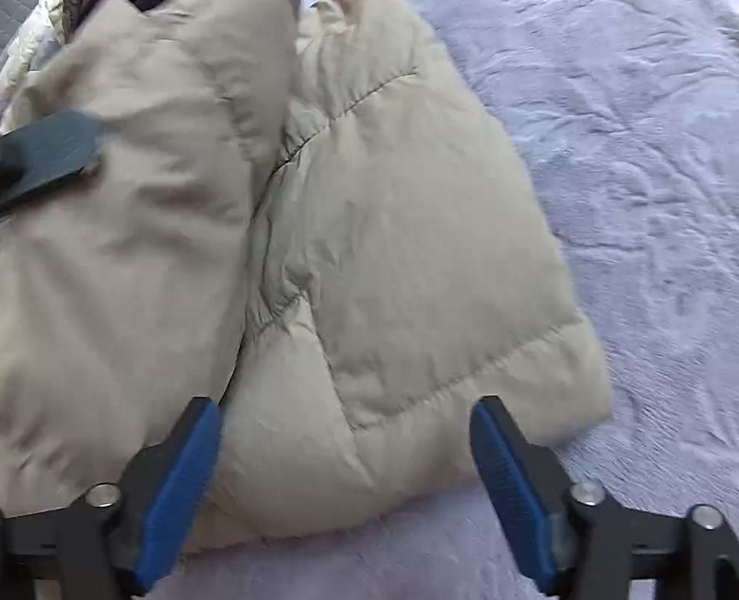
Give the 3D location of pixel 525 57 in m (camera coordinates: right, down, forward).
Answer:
(0.078, -0.118, 0.187)

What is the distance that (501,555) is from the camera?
0.146 metres

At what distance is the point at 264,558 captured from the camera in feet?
0.657

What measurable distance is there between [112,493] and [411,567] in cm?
13.6

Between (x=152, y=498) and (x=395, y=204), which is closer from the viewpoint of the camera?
(x=152, y=498)

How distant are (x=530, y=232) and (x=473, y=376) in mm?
47

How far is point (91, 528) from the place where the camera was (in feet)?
0.192

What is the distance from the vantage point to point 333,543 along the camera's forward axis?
18.2 cm

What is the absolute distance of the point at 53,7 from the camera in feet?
1.224

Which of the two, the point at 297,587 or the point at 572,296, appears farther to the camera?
the point at 297,587

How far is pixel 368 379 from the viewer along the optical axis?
0.144 meters

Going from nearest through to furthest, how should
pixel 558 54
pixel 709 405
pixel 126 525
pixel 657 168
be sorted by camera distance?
pixel 126 525 → pixel 709 405 → pixel 657 168 → pixel 558 54

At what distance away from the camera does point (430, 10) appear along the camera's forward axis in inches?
8.63

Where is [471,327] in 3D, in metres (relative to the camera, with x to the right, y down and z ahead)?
(0.030, 0.008, 0.132)

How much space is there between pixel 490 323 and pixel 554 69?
0.443ft

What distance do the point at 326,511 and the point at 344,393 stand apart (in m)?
0.045

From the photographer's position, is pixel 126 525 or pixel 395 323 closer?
pixel 126 525

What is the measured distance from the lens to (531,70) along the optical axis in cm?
18.5

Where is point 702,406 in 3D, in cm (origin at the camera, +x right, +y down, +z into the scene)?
(11.9, 3.8, 12.4)

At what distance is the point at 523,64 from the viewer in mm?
188

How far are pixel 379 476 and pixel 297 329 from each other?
0.059 m

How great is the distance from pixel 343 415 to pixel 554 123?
5.97 inches

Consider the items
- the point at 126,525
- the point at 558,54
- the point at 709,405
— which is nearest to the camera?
the point at 126,525
